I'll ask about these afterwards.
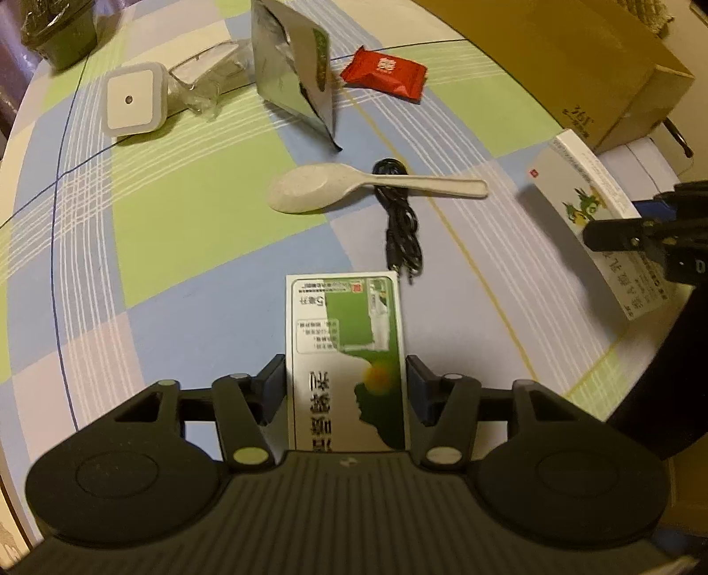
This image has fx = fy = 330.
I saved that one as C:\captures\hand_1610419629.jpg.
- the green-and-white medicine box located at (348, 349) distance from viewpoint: 0.146 meters.
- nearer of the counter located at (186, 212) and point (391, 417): Point (391, 417).
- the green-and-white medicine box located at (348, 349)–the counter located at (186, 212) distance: 0.152 meters.
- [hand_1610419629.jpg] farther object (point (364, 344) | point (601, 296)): Point (601, 296).
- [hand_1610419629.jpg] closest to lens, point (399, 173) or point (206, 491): Point (206, 491).
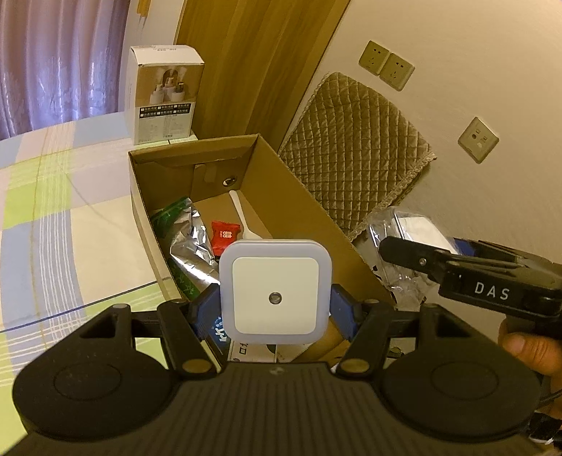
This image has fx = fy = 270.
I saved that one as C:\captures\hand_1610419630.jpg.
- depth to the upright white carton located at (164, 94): 0.439 meters.
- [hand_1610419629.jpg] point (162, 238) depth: 0.202 meters.
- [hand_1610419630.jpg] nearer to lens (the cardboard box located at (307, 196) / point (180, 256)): Point (180, 256).
